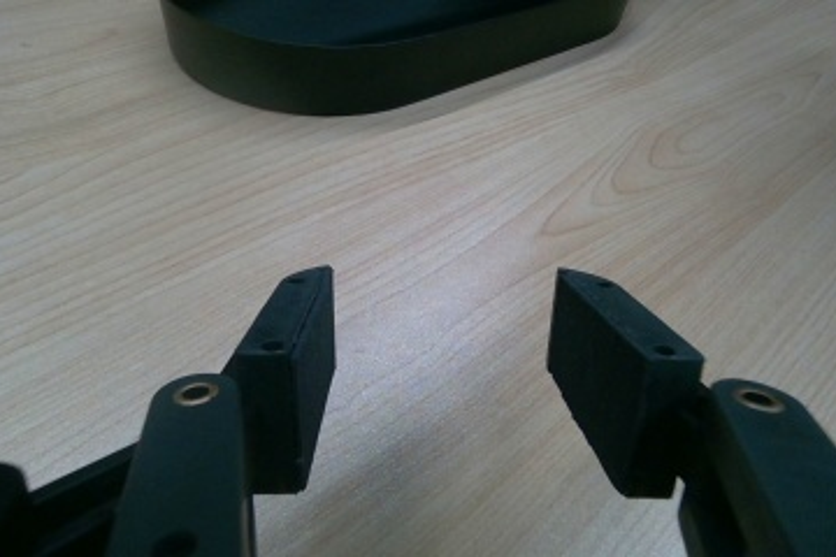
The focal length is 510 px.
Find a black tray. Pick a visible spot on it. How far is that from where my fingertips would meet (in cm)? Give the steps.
Where the fingertips would meet: at (438, 312), depth ≈ 11.4 cm
Black tray: at (303, 56), depth ≈ 20.0 cm
Forward = object depth - fingertip depth = 20.0 - 11.4 = 8.6 cm
Right of the fingertips ≈ -4.6 cm
Down from the fingertips ≈ -9.6 cm
Total distance = sqrt(forward^2 + right^2 + down^2) = sqrt(8.6^2 + (-4.6)^2 + (-9.6)^2) = 13.7 cm
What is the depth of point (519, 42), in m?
0.253
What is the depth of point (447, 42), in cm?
22.3
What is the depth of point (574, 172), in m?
0.212
